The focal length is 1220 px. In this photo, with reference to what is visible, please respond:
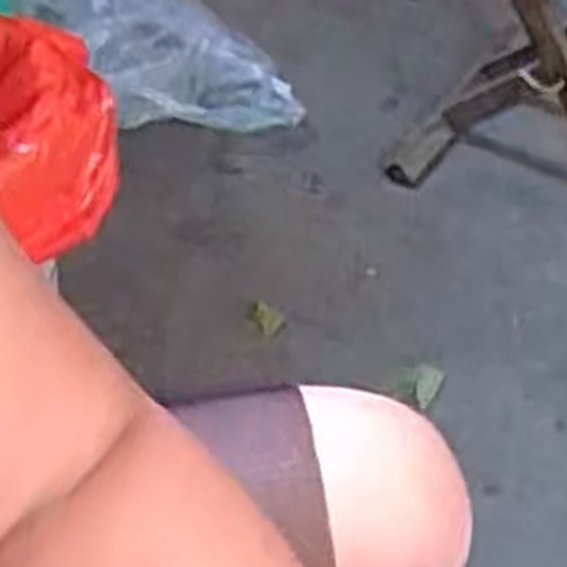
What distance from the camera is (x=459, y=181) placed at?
1253 millimetres

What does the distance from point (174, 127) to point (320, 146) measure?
0.501 feet

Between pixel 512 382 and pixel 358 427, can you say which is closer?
pixel 358 427

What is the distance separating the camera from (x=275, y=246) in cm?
118.9

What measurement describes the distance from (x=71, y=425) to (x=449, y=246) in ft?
2.971

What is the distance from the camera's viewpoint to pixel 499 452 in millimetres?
1066

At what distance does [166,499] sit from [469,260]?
0.881 metres

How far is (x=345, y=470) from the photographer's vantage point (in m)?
0.498

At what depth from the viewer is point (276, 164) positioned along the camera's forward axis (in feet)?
4.130

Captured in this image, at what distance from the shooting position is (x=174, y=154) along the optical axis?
4.067ft

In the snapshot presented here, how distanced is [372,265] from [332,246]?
0.142 feet

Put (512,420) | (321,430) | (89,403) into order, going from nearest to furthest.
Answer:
(89,403) → (321,430) → (512,420)

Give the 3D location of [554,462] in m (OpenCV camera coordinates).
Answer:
(0.234, 0.153, 1.061)

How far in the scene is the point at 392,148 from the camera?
1272 mm

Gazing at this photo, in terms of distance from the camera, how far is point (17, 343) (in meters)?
0.304

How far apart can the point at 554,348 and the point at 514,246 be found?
0.119 metres

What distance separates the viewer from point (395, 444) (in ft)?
1.664

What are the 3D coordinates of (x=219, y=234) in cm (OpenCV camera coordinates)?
(-6.1, -4.8, 118.9)

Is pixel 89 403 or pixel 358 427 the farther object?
pixel 358 427

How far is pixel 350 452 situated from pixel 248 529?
0.530 ft

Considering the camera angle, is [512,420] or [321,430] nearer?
[321,430]

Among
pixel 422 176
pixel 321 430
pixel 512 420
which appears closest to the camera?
pixel 321 430

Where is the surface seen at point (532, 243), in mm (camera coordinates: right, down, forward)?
(247, -40, 1198)
